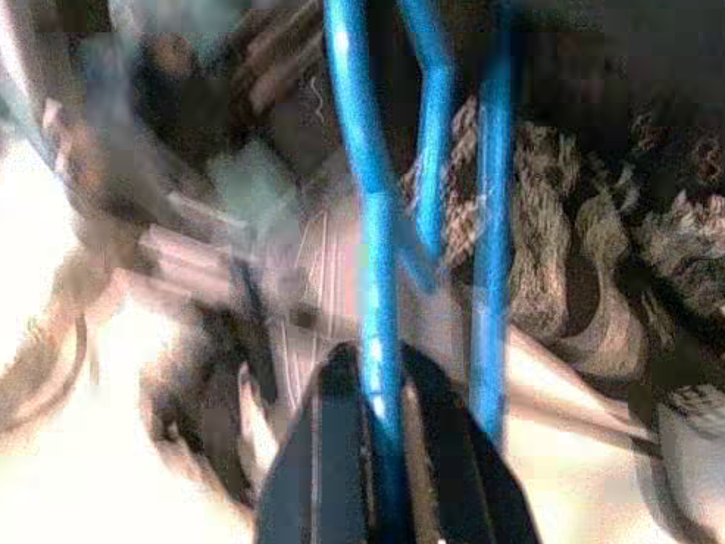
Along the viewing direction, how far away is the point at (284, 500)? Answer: 6.9 cm
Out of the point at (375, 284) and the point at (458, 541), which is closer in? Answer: the point at (458, 541)
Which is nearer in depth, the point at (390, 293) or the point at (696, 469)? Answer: the point at (390, 293)
